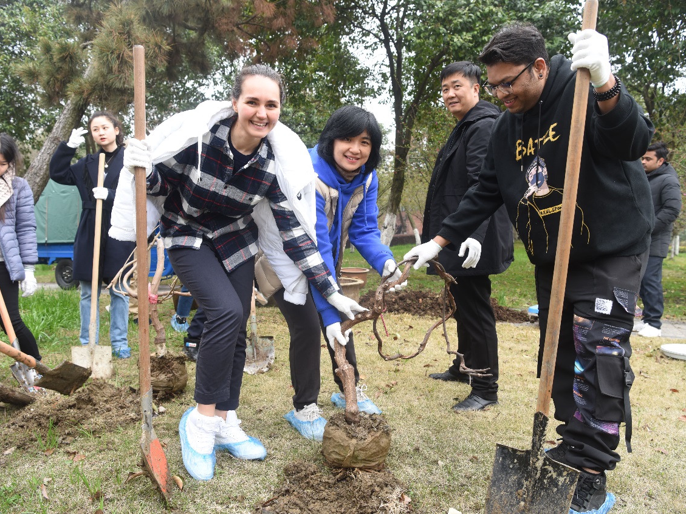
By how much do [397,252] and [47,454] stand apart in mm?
16784

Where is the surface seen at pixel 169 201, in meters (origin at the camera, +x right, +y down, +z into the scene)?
(-0.85, -0.27, 2.45)

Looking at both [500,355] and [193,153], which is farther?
[500,355]

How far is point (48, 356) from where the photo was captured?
437 cm

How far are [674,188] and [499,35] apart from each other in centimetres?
462

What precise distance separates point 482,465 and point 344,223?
149 cm

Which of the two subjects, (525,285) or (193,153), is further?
(525,285)

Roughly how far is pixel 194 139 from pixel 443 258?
181 centimetres

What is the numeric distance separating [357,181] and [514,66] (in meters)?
1.05

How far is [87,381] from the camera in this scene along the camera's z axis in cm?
355

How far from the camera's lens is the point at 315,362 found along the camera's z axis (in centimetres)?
280

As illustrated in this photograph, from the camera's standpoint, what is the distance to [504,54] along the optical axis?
6.55 ft

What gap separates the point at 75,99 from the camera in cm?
730

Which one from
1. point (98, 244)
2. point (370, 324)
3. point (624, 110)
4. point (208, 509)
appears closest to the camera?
point (624, 110)

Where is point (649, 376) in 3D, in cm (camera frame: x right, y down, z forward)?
(251, 98, 407)

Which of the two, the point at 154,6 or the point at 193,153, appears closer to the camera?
the point at 193,153

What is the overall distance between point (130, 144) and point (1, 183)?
7.04 feet

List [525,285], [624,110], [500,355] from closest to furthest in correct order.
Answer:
[624,110], [500,355], [525,285]

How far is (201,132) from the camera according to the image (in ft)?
7.15

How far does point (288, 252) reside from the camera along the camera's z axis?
257 cm

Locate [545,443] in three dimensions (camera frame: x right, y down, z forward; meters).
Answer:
(1.07, 0.98, 2.61)

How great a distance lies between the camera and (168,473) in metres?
2.30

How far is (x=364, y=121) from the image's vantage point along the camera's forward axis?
2597mm
